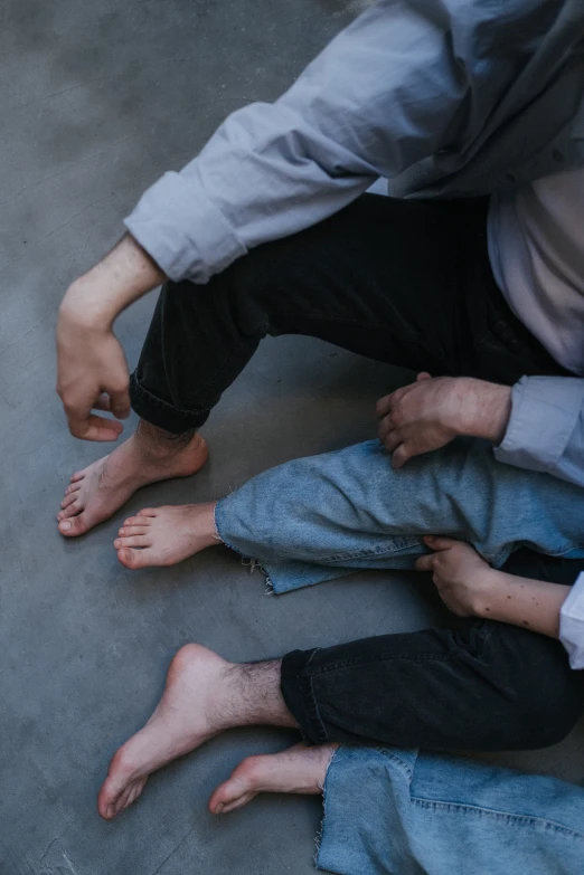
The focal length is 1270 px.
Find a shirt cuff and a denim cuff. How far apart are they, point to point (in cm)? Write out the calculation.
Shirt cuff: at (184, 229), depth ≈ 139.3 cm
Denim cuff: at (302, 695), depth ≈ 164.2 cm
Gap across the image ≈ 57.8 cm
Depth gap = 164.2 - 139.3 = 24.9 cm
Straight-line distance = sqrt(gap across the image^2 + depth gap^2) = sqrt(57.8^2 + 24.9^2) = 62.9 cm
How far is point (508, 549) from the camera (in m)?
1.639
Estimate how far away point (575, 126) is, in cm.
141.5
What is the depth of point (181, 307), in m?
1.529
